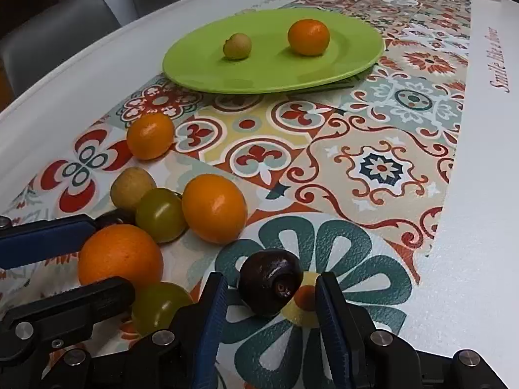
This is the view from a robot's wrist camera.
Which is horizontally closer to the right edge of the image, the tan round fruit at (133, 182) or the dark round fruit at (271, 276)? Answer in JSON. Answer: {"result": "the dark round fruit"}
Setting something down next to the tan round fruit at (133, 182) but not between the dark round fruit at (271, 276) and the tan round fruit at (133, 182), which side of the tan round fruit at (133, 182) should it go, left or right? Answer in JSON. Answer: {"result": "left"}
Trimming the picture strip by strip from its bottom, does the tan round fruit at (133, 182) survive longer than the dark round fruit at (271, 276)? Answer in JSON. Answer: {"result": "yes"}
